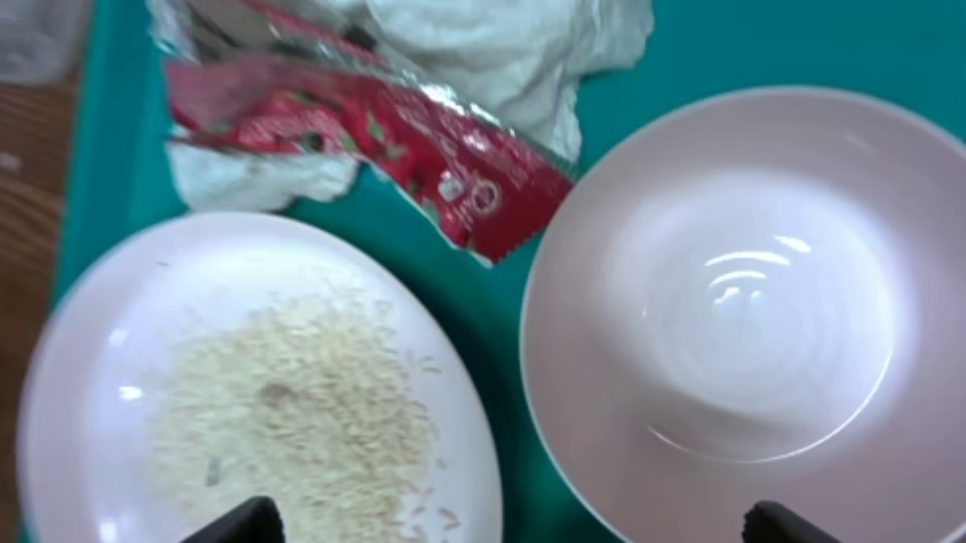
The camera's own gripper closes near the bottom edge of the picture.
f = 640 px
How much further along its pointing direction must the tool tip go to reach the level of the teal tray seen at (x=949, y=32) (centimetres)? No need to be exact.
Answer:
That'd be 12cm.
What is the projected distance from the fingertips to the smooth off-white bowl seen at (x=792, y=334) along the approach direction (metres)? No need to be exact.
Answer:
0.09m or so.
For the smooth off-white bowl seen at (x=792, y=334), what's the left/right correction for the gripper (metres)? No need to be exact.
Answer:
Roughly 0.08m to the right.
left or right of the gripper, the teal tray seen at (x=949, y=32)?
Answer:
Right.
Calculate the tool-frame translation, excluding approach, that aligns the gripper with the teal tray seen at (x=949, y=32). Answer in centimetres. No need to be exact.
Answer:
Shift 12cm to the right and 7cm up.
